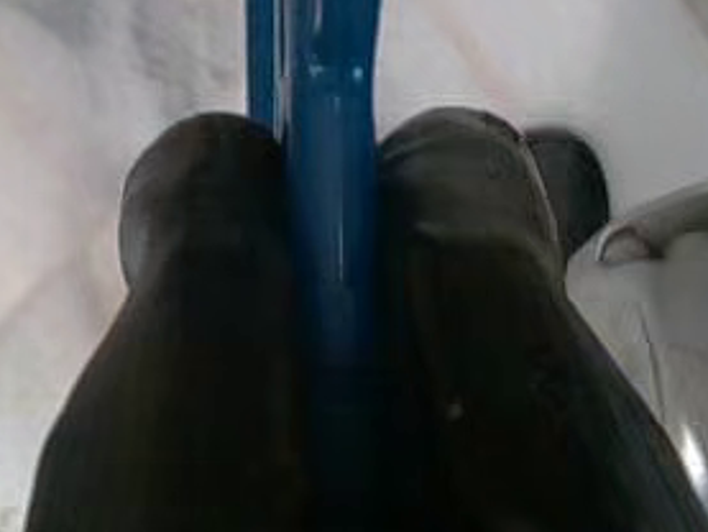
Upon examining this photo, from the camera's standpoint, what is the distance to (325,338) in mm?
76

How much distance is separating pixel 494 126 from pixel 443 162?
1.0 cm

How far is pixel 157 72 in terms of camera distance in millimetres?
596

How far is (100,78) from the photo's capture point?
23.50 inches

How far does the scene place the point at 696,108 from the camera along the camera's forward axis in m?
0.597

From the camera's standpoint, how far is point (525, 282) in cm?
7.0

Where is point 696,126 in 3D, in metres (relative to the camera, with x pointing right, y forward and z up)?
(0.194, 0.599, 0.081)

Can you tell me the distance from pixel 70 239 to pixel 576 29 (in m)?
0.325

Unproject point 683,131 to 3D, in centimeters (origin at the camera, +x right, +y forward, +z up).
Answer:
(18.7, 60.0, 7.8)

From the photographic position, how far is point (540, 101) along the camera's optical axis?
59.7 cm

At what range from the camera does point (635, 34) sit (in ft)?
1.934

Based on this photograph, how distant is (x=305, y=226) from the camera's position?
77 millimetres

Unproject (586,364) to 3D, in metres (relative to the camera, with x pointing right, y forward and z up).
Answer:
(0.014, 0.067, -0.006)

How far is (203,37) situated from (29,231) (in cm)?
16.2

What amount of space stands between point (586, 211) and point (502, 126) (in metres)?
0.527

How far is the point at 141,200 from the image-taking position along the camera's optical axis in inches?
3.29
